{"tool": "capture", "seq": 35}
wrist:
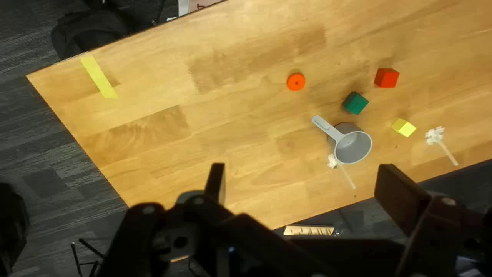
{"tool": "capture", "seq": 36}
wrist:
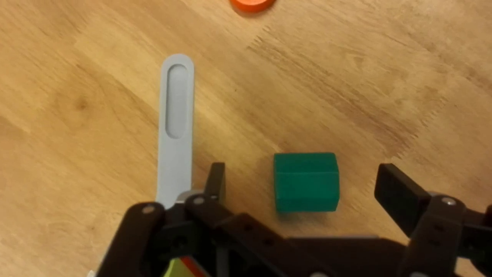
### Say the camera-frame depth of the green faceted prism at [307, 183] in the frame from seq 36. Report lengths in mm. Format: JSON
{"result_mm": 167}

